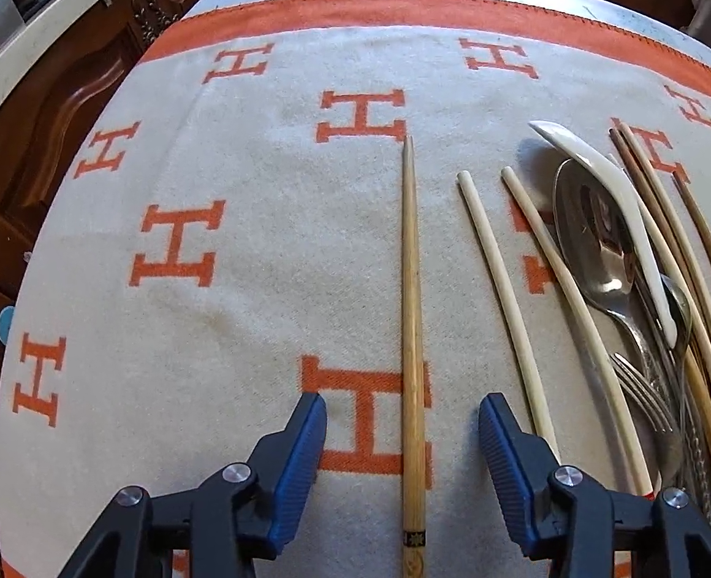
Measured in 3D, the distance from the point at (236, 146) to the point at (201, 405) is 13.0 centimeters.
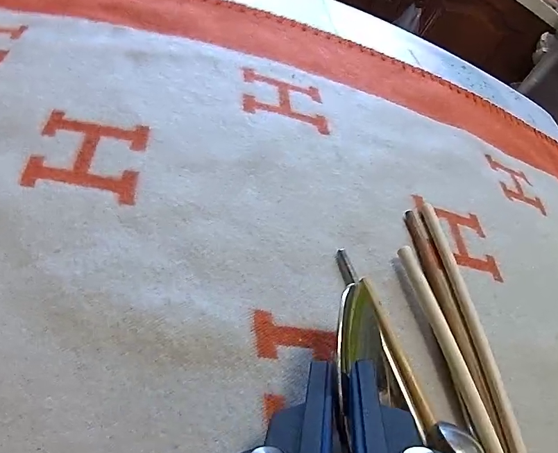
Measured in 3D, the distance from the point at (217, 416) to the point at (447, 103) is 28.8 centimeters.
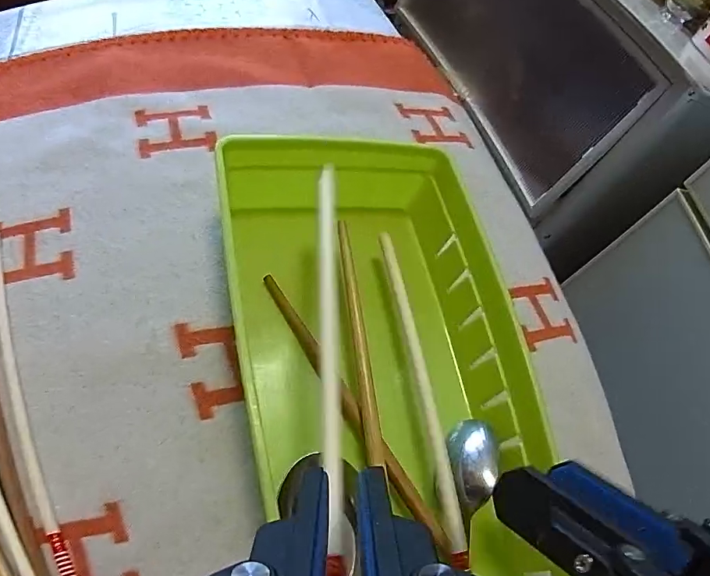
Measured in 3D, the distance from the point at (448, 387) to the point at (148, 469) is 14.3 centimeters.
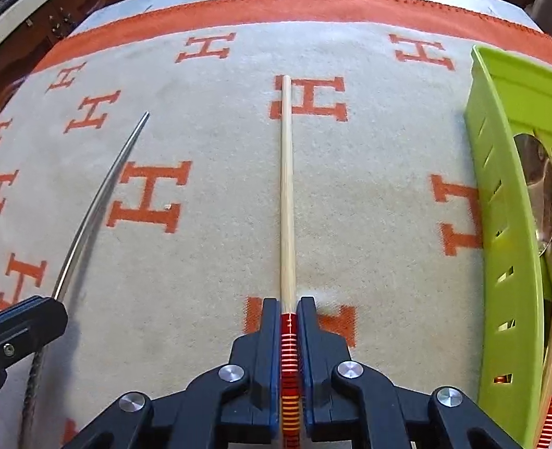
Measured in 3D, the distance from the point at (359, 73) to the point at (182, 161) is 13.1 centimeters.
